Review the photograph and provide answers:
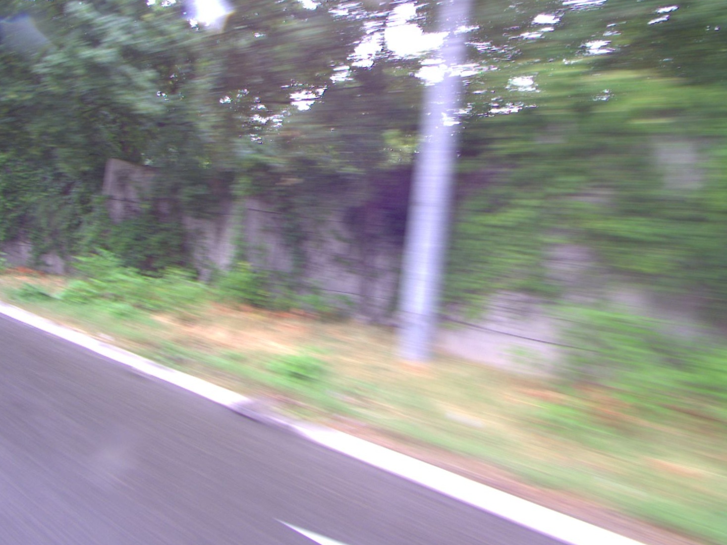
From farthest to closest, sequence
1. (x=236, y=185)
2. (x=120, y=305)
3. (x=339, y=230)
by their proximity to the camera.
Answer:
1. (x=236, y=185)
2. (x=339, y=230)
3. (x=120, y=305)

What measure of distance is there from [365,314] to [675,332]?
544cm

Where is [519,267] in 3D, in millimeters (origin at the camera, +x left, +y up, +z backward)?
(-2125, 66, -6514)

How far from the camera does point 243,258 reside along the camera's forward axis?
35.1 ft

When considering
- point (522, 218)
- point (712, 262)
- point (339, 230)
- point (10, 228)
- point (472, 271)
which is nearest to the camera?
point (712, 262)

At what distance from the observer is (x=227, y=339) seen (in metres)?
7.20

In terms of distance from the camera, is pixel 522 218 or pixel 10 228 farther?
pixel 10 228

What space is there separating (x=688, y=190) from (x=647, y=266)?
3.25ft

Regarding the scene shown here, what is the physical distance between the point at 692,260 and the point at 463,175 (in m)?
3.23

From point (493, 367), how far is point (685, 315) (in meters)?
2.39

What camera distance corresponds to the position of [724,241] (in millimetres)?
5454

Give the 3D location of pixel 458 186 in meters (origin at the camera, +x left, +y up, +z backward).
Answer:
(-1.58, 1.36, -7.98)

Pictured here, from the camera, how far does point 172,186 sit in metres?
12.2

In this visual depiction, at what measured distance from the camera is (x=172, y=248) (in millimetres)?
13384

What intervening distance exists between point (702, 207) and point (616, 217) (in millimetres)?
957

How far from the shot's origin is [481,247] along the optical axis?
6.99m

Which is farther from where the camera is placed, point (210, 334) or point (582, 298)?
point (210, 334)

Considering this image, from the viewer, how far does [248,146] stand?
12.9 meters

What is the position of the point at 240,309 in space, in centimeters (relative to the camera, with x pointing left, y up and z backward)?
(239, -70, -974)

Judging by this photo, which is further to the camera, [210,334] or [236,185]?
[236,185]

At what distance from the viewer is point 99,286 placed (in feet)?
30.8

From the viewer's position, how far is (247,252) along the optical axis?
10717mm

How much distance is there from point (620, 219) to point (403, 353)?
10.5 ft
